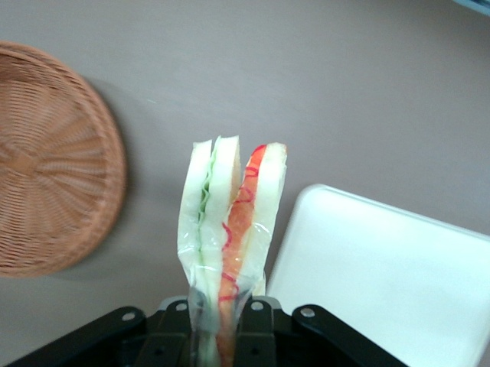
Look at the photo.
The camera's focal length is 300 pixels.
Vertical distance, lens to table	43.1 cm
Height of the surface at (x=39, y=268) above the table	5.2 cm
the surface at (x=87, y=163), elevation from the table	1.5 cm
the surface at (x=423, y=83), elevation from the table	0.0 cm
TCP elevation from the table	27.7 cm
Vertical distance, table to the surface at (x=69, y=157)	1.5 cm
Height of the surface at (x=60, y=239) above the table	1.6 cm
